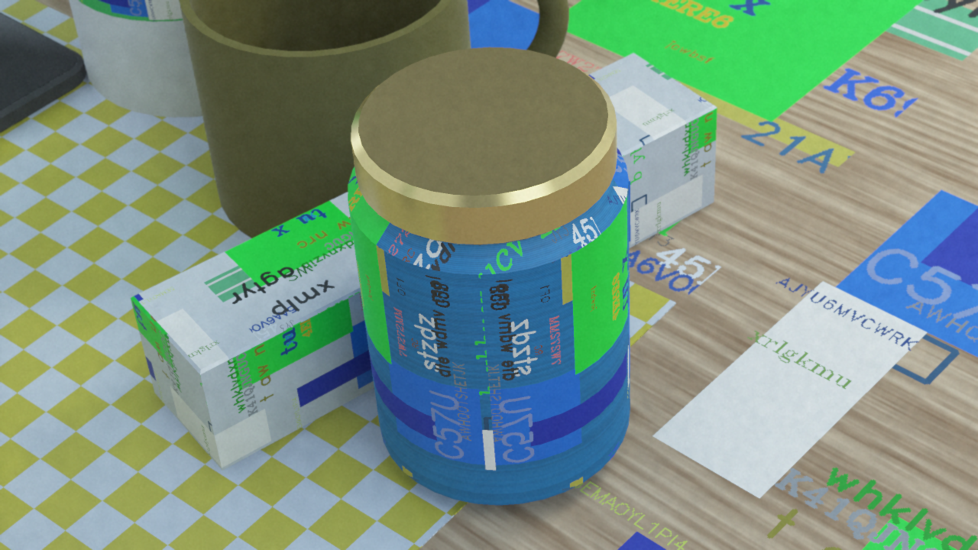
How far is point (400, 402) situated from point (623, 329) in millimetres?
61

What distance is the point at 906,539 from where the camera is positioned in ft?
1.497

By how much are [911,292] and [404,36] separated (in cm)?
17.0

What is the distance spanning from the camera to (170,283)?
49.0cm

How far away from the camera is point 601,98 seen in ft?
1.402

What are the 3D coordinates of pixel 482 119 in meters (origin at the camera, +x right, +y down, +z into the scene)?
(-0.002, -0.038, 0.424)

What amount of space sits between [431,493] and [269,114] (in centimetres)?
12.6

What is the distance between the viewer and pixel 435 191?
40.4 centimetres

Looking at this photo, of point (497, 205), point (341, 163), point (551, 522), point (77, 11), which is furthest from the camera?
point (77, 11)

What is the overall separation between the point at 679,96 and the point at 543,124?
0.434ft

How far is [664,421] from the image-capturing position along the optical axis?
1.618 ft

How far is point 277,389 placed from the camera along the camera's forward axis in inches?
19.04

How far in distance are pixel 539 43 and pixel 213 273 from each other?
0.491 ft

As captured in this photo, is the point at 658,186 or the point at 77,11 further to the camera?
the point at 77,11

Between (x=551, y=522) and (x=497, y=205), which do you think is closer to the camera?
(x=497, y=205)

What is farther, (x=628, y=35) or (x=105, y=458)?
(x=628, y=35)

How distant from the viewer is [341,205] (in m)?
0.512

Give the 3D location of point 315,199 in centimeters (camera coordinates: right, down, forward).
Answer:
(-5.3, -2.3, 53.9)

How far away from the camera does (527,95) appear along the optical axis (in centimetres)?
43.0

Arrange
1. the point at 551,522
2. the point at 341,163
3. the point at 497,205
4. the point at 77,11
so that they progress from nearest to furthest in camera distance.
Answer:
the point at 497,205 < the point at 551,522 < the point at 341,163 < the point at 77,11

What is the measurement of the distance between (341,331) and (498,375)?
0.070 meters

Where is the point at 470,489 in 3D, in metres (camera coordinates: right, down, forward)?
(-0.005, 0.057, 0.462)

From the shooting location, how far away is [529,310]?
42.0cm
